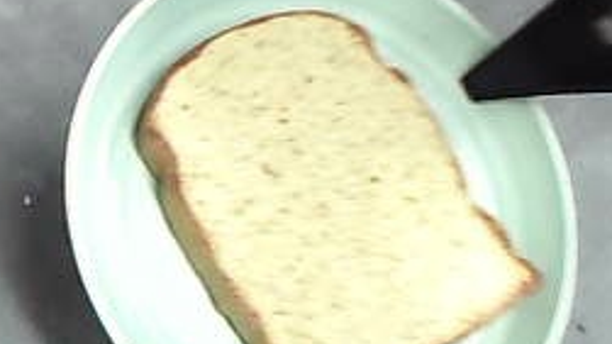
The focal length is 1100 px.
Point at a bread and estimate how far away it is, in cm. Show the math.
Pixel: (332, 232)
Edges: (202, 281), (437, 124)
Span in pixels = √((437 - 202)² + (281 - 124)²) = 283 px
Actual span ≈ 12.0 cm
Distance = focal length · actual span / span in pixels = 1100 · 12.0 / 283 = 46.6 cm
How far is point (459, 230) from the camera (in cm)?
45.8
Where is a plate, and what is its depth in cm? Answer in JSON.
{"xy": [154, 306], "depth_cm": 45.4}
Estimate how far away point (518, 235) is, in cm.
47.0
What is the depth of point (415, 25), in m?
0.466
